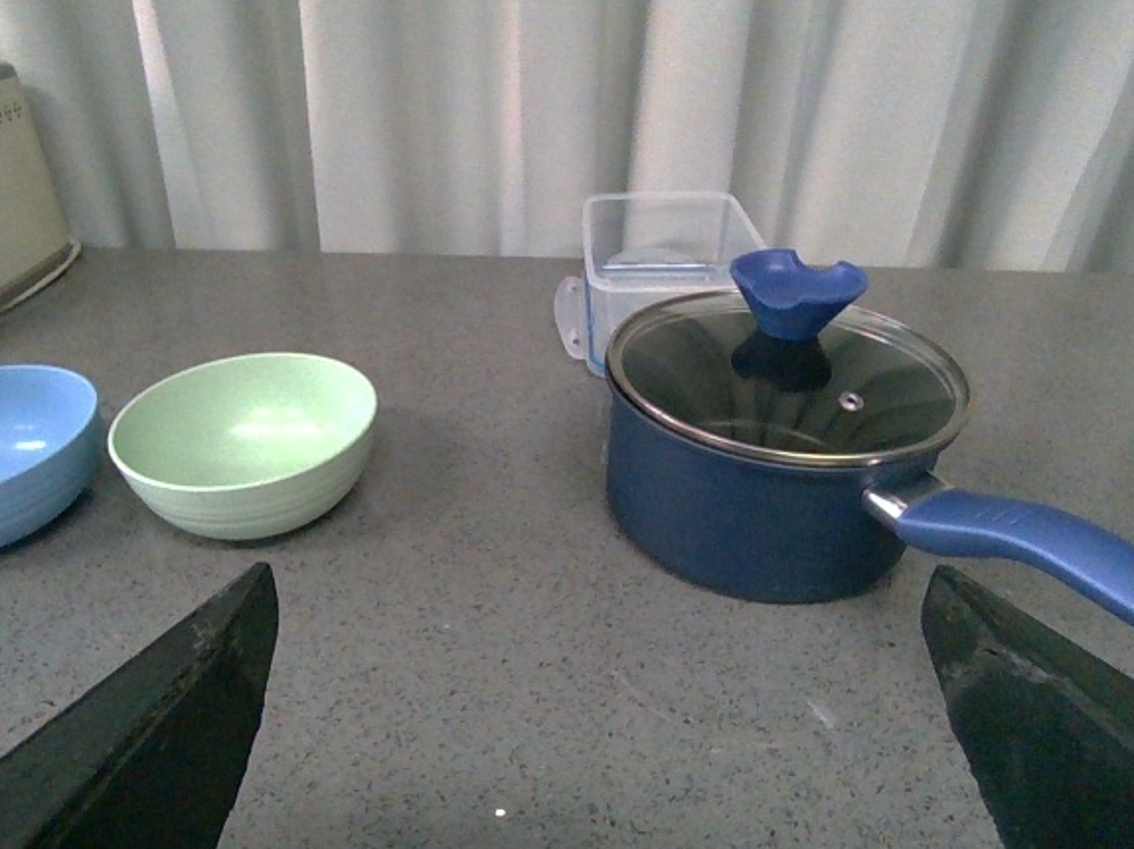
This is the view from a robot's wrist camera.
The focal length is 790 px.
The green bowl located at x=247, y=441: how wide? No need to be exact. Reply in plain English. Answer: About 13 cm.
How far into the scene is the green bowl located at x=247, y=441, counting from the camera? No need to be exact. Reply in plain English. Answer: 46 cm from the camera.
